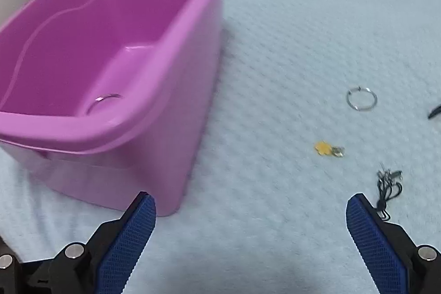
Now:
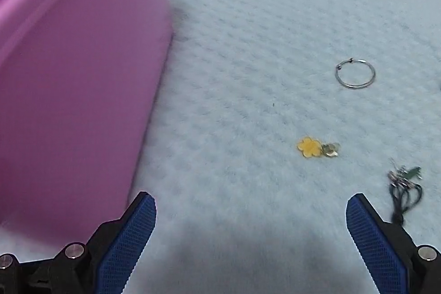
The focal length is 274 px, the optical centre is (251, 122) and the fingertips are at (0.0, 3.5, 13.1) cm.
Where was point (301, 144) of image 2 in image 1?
[317, 145]
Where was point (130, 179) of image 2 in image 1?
[191, 158]
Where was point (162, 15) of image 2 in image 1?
[217, 37]
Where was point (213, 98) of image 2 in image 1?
[255, 105]
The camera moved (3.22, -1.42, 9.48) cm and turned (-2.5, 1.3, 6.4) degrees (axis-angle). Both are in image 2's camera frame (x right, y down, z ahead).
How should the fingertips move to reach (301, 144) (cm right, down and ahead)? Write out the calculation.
Match in image 1: (317, 145)
Lens distortion: small
With the camera's turn undone = (317, 145) rotated by (2.5, -1.3, -6.4) degrees = (312, 126)
Parallax in y = 126 - 144 = -18 px
Pixels from centre = 126 - 122 = 4 px
Depth = (focal length * move down - pixels from centre * move ahead) / parallax = (274 * (-1.42) - 4 * 9.48) / (-18) = (-389.08 - 37.92) / (-18) = -427 / (-18) = 23.7 cm
Right of the camera = (x - centre x) * depth / focal length = (301 - 251) * 23.7 / 274 = 4.3 cm
Down from the camera = (y - centre y) * depth / focal length = (144 - 122) * 23.7 / 274 = 1.9 cm
Offset = (right, down, depth) - fingertips = (4.3, 1.9, 23.7) - (0.0, 3.5, 13.1) = (4.3, -1.6, 10.6) cm
If I closed now, would that point be between the fingertips? no
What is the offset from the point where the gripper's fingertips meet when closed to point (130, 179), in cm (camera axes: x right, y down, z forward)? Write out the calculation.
Match in image 1: (191, 158)
Lens distortion: too large to triangulate
Depth ≈ 21.2 cm
Right of the camera ≈ -10.2 cm
Down from the camera ≈ 4.8 cm
Offset = (right, down, depth) - fingertips = (-10.2, 4.8, 21.2) - (0.0, 3.5, 13.1) = (-10.2, 1.3, 8.1) cm
If I closed now, would that point be between the fingertips? no
